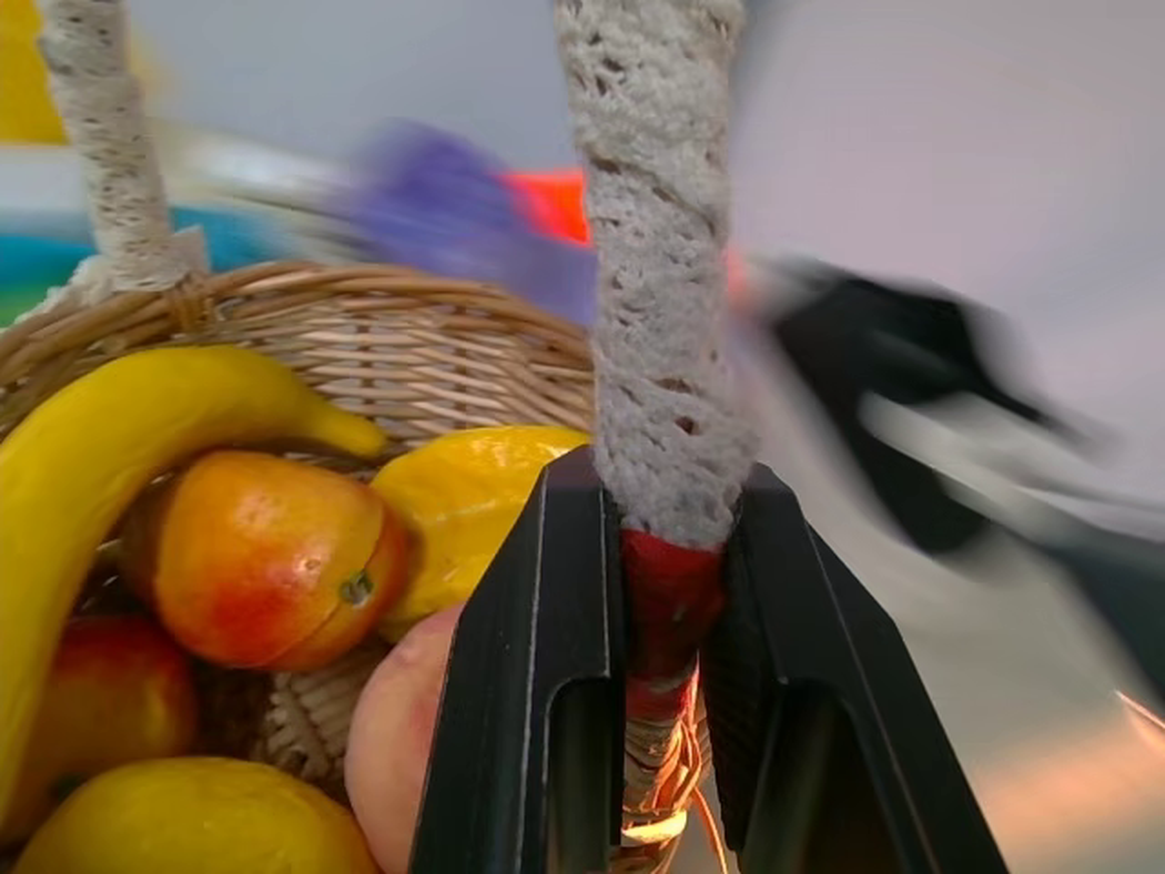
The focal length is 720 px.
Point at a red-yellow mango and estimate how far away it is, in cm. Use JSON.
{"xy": [266, 556], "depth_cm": 18.0}
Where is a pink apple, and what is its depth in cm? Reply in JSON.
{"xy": [392, 731], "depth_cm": 15.0}
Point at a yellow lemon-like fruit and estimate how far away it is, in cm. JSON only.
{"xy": [463, 499], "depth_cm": 21.4}
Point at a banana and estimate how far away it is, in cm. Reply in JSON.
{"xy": [110, 437], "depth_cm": 17.0}
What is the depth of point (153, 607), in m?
0.18
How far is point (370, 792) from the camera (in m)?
0.15
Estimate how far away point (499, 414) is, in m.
0.25
